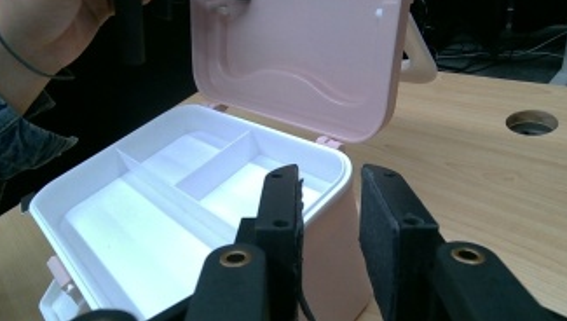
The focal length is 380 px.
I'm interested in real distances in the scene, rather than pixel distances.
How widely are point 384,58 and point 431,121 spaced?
23.7cm

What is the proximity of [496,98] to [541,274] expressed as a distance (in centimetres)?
25.7

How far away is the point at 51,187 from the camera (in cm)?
30.5

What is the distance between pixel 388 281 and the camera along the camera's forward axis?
79 millimetres

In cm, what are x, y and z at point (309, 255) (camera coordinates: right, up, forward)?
(1.5, -5.3, 21.2)

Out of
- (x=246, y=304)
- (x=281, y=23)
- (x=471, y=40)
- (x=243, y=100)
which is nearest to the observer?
(x=246, y=304)

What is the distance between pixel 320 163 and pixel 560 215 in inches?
8.56

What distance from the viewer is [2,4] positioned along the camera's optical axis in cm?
28.2

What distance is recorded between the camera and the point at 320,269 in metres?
0.224

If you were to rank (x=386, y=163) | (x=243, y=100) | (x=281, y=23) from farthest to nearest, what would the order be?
(x=386, y=163), (x=243, y=100), (x=281, y=23)

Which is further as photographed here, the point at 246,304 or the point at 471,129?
the point at 471,129

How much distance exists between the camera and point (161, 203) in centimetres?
29.0

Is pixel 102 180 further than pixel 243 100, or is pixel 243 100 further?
pixel 243 100

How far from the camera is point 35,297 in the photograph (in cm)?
40.5

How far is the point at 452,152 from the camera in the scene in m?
0.401

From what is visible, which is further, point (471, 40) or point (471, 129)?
point (471, 40)

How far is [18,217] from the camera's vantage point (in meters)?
0.549

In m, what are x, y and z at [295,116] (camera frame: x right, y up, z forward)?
(0.011, 0.037, 0.316)

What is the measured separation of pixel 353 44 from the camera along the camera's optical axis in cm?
26.4

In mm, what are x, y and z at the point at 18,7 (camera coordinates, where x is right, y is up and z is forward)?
(-190, 109, 280)

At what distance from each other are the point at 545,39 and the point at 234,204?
80.85 inches

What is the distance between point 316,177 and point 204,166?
3.21 inches

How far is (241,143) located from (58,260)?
0.142 metres
